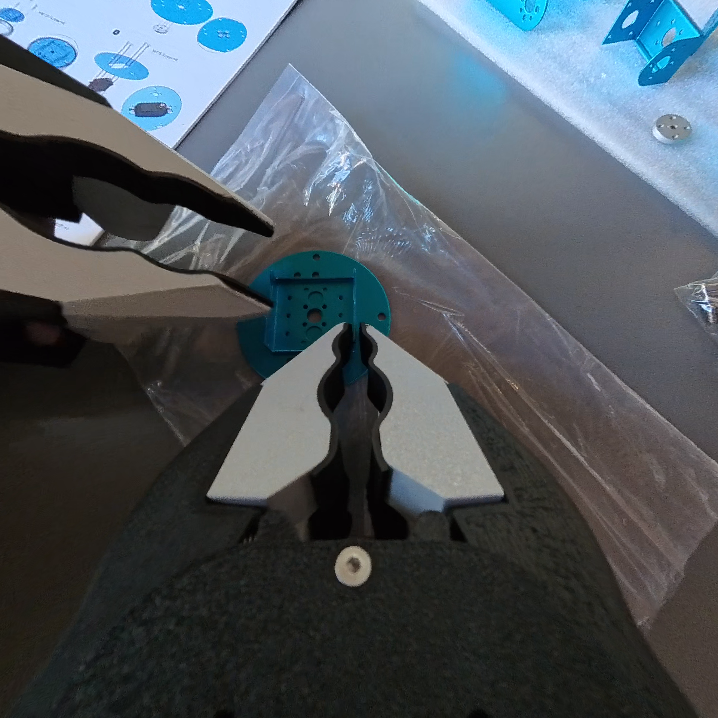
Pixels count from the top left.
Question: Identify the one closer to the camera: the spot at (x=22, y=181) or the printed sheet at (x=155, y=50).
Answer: The spot at (x=22, y=181).

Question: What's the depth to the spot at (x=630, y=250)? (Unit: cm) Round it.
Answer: 17 cm.

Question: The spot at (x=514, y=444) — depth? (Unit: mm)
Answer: 75 mm.

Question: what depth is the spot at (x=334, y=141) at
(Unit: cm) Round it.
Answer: 18 cm.

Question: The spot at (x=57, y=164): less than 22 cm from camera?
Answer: Yes.

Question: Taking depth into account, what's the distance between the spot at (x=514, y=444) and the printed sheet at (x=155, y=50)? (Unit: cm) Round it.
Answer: 34 cm.

